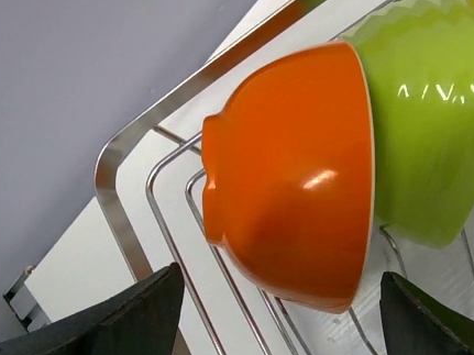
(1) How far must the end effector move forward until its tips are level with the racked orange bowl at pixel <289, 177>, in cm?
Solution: That'd be 2.4 centimetres.
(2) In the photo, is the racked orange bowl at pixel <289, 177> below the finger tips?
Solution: No.
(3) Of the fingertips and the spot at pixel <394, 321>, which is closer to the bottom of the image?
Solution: The spot at pixel <394, 321> is closer to the bottom edge than the fingertips.
